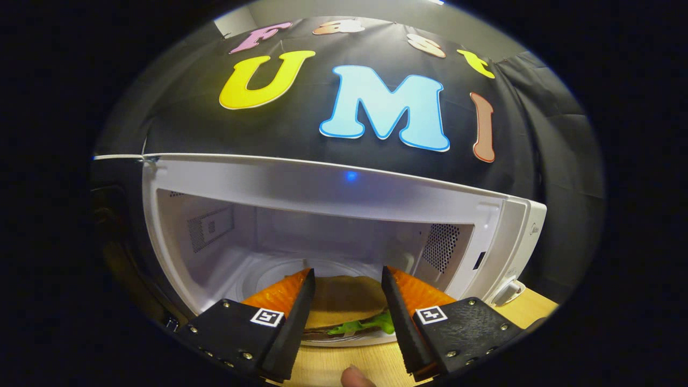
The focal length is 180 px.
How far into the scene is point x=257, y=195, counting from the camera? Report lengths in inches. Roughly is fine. 4 inches.
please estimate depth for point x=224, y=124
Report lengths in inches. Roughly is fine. About 15 inches.
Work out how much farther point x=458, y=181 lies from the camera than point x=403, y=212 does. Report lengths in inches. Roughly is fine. About 14 inches.
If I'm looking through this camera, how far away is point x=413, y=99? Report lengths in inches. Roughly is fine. I'd say 16 inches.
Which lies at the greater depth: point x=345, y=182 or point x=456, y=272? It would be point x=456, y=272.
